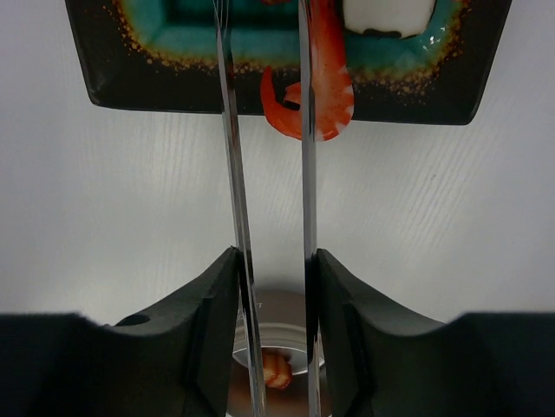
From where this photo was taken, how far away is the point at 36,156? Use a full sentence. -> The point at 36,156 is at a depth of 23.2 cm.
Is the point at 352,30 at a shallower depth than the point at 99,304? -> yes
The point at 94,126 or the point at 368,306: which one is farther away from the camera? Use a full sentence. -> Between the point at 368,306 and the point at 94,126, the one that lies farther from the camera is the point at 94,126.
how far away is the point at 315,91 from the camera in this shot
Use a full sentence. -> Looking through the camera, the point at 315,91 is about 16.9 cm away.
